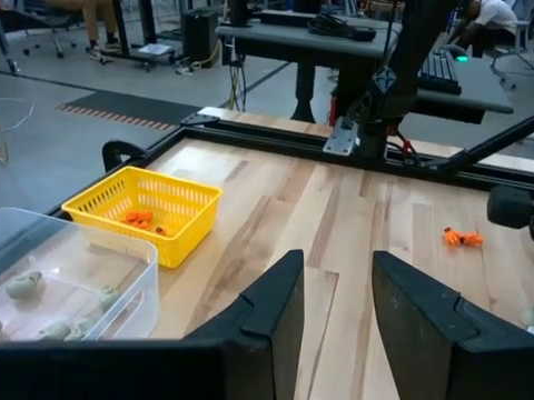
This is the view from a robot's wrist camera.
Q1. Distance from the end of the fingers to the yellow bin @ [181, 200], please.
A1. 41.6 cm

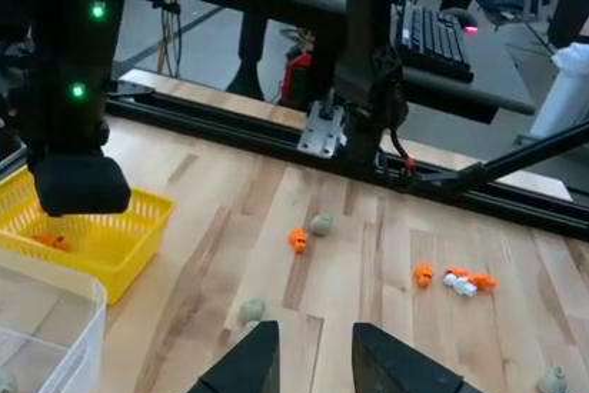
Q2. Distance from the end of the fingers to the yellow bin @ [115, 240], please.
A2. 39.8 cm

